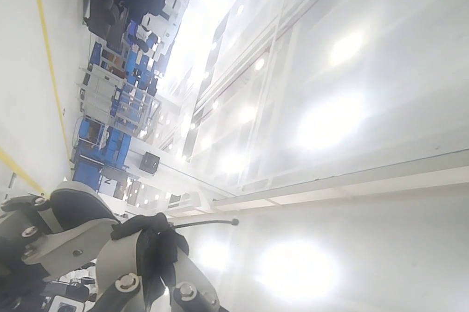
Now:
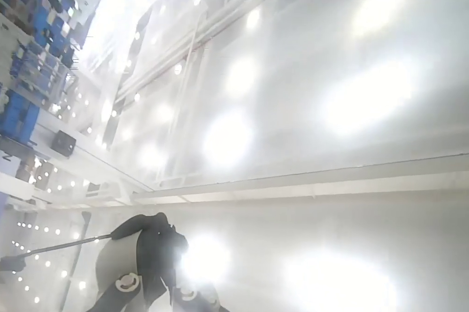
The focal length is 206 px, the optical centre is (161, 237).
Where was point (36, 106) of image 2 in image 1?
[129, 135]
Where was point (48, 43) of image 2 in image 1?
[136, 81]
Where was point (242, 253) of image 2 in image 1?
[359, 264]
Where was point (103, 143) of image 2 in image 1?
[183, 155]
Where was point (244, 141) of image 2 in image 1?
[354, 123]
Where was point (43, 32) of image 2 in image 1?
[133, 73]
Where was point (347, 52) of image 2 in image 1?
out of view
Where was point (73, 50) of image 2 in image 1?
[156, 79]
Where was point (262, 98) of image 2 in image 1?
[382, 63]
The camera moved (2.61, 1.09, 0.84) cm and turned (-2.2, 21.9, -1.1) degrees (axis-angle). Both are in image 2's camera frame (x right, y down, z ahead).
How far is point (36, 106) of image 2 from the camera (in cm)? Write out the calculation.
Match in image 1: (129, 135)
Lens distortion: small
With the camera's turn undone = (129, 135) rotated by (2.2, -21.9, 1.1) degrees = (39, 107)
Shift in x = 39 - 36 = 3 px, too small to triangulate
Depth by eye: about 470.6 cm
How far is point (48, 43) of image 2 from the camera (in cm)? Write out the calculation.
Match in image 1: (136, 81)
Lens distortion: small
With the camera's turn undone = (136, 81) rotated by (2.2, -21.9, 1.1) degrees = (49, 45)
Shift in y = 45 - 43 = 2 px, too small to triangulate
Depth by eye: about 423.4 cm
